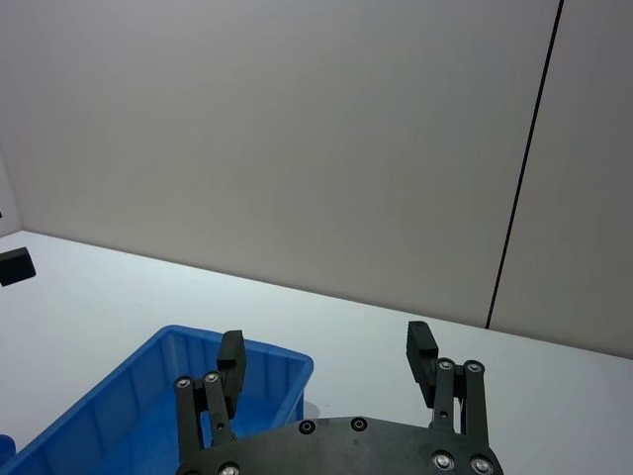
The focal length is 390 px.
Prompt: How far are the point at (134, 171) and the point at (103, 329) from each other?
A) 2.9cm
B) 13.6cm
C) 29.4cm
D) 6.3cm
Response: C

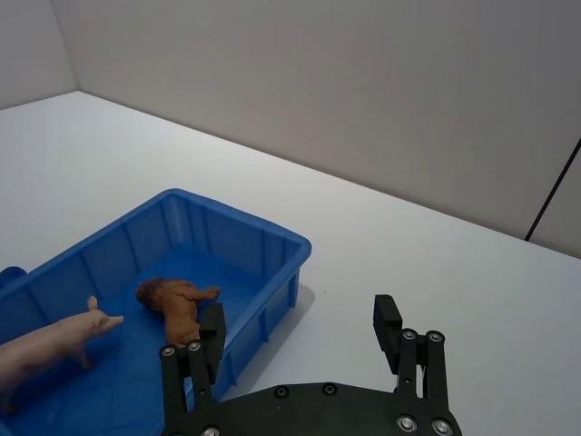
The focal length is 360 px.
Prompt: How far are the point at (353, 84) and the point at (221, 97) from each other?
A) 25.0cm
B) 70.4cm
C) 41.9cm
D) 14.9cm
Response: A

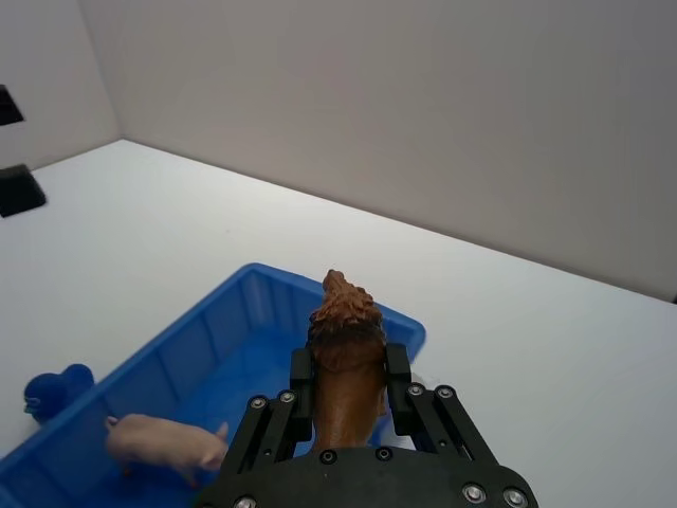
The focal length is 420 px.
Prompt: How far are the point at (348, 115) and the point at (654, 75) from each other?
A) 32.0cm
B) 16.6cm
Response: A

